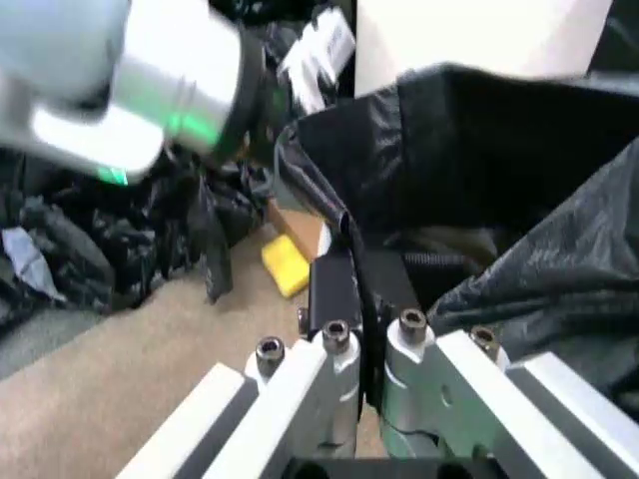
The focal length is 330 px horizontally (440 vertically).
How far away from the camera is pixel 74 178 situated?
66.5 cm

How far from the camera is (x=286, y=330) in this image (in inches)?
23.66

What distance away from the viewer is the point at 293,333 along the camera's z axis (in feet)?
1.967

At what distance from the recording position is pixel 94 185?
26.70 inches

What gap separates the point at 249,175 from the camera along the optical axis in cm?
74.3
